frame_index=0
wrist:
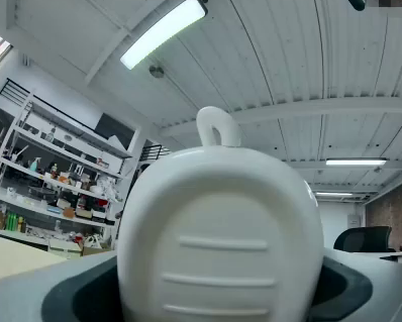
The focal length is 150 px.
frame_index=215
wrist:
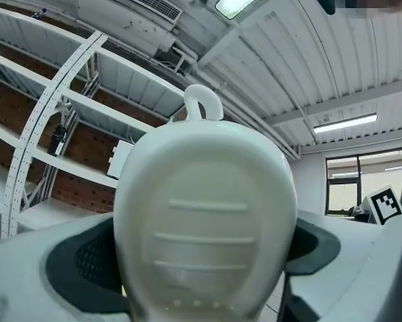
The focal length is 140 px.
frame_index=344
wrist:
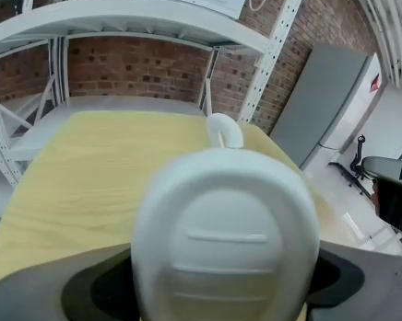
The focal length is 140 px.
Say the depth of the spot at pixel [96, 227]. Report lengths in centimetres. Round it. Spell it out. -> fourteen centimetres
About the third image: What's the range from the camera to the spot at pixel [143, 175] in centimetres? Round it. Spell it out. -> twenty-two centimetres
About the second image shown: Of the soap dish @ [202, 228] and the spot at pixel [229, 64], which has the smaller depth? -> the soap dish @ [202, 228]
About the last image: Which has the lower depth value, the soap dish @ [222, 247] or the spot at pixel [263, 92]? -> the soap dish @ [222, 247]
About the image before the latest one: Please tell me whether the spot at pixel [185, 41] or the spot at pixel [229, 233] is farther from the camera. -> the spot at pixel [185, 41]
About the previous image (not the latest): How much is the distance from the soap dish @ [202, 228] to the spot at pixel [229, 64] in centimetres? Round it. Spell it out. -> two hundred fourteen centimetres
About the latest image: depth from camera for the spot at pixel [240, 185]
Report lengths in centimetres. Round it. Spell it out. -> seven centimetres
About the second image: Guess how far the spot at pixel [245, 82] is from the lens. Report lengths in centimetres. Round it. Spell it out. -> one hundred eighty-nine centimetres
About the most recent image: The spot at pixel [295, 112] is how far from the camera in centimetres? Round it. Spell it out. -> one hundred five centimetres
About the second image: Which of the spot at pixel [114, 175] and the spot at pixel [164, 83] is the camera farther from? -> the spot at pixel [164, 83]
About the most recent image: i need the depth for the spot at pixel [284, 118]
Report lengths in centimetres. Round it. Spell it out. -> one hundred sixteen centimetres
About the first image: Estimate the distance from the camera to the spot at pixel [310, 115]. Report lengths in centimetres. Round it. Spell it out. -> one hundred eighty centimetres
